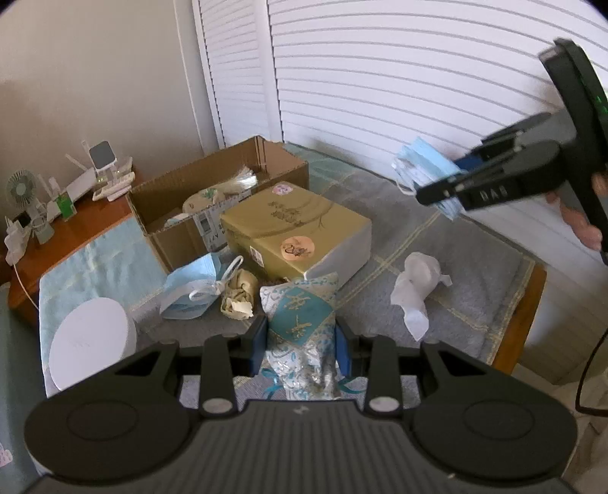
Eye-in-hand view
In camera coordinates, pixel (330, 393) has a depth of 12.8 centimeters.
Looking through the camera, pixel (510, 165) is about 14.4 centimeters away.
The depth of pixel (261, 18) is 42.8 centimeters.
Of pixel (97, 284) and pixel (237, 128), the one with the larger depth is pixel (237, 128).
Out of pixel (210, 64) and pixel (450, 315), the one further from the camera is pixel (210, 64).
